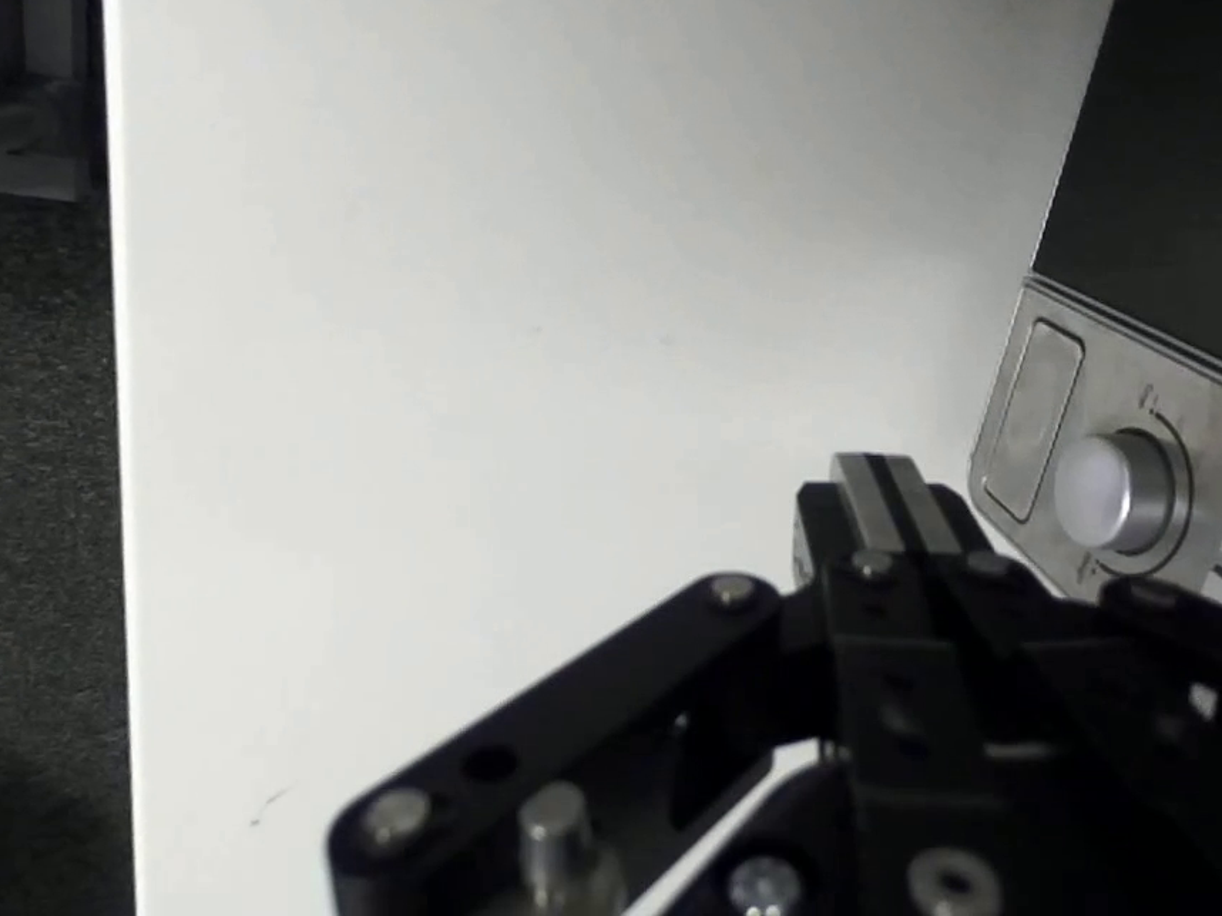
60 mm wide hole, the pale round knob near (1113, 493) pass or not yes
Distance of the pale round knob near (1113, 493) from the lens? I'd say 248 mm.
